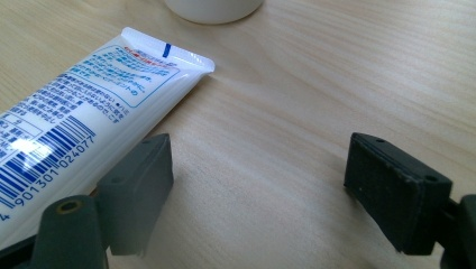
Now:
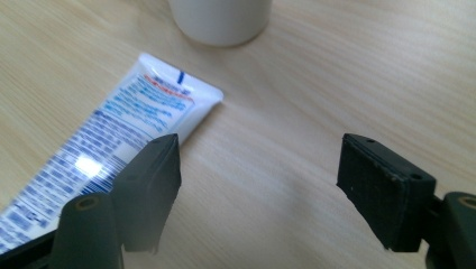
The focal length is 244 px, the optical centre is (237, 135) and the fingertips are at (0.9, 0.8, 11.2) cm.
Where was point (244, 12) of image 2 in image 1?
out of view
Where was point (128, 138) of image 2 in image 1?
[92, 99]
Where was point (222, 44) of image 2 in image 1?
[214, 21]
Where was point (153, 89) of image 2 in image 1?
[133, 59]
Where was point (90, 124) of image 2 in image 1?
[47, 85]
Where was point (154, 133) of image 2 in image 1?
[127, 96]
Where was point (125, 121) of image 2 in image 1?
[92, 82]
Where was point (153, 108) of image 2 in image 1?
[129, 73]
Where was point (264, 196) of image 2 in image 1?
[264, 177]
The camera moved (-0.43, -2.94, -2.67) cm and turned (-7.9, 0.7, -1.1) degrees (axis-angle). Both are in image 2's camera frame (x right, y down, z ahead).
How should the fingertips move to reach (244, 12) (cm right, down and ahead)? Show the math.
Same point in image 1: out of view, so can't triangulate
Depth ≈ 14.1 cm
Right of the camera = (x - centre x) · depth / focal length = (244 - 237) · 14.1 / 244 = 0.4 cm
Down from the camera = (y - centre y) · depth / focal length = (12 - 135) · 14.1 / 244 = -7.1 cm
Offset = (right, down, depth) - fingertips = (0.4, -7.1, 14.1) - (0.9, 0.8, 11.2) = (-0.5, -7.9, 2.9) cm
Between the fingers? no
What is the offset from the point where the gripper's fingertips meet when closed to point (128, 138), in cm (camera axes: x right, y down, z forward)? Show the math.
Same point in image 1: (92, 99)
Lens distortion: small
Without the rotation = (92, 99) rotated by (7.9, -0.7, 1.1) degrees = (84, 60)
Parallax in y = 60 - 138 = -78 px
Pixels from centre = 60 - 135 = -75 px
Depth = (focal length · move down - pixels from centre · move ahead) / parallax = (244 · (-2.94) - (-75) · (-2.67)) / (-78) = (-717.36 - 200.25) / (-78) = -917.61 / (-78) = 11.8 cm
Right of the camera = (x - centre x) · depth / focal length = (128 - 237) · 11.8 / 244 = -5.3 cm
Down from the camera = (y - centre y) · depth / focal length = (138 - 135) · 11.8 / 244 = 0.1 cm
Offset = (right, down, depth) - fingertips = (-5.3, 0.1, 11.8) - (0.9, 0.8, 11.2) = (-6.2, -0.7, 0.6) cm
Between the fingers? no
